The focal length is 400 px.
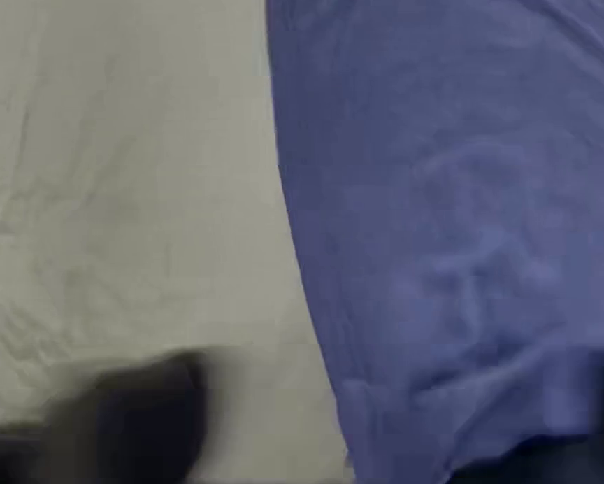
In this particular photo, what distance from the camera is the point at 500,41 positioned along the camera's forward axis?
0.20m

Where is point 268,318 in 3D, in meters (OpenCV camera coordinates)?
(-0.016, 0.035, 0.185)

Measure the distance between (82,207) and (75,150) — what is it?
0.123ft

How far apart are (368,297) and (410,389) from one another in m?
0.05

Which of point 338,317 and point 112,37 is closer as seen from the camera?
point 338,317

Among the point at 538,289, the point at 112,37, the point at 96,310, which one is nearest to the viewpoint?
the point at 538,289

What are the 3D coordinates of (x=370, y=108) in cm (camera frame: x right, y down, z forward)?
(3.5, -7.1, 20.2)

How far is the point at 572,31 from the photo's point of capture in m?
0.20

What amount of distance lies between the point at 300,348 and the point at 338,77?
0.14 meters

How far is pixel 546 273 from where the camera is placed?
169mm

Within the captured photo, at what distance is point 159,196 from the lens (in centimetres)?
20.3

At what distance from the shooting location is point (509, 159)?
18.5 cm

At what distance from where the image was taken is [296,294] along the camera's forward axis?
186mm

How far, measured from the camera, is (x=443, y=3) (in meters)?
0.21

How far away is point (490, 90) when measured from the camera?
0.643 ft

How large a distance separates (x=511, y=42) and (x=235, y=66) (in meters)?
0.17

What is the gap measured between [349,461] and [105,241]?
159 mm

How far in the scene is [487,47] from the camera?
20.4 centimetres

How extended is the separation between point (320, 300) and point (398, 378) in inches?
1.97

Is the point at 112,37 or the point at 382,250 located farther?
the point at 112,37

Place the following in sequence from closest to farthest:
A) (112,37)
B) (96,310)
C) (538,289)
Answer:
(538,289)
(96,310)
(112,37)

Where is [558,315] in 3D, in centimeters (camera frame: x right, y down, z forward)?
(12.0, 4.1, 16.4)
